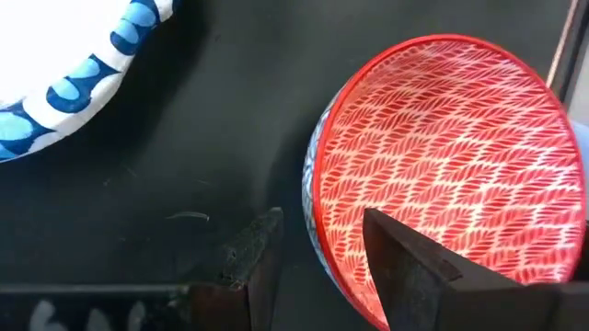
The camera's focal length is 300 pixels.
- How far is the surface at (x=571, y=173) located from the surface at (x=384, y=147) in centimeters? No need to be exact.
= 8
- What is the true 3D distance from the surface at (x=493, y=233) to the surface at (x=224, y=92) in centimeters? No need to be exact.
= 15
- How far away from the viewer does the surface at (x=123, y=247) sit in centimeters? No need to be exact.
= 14
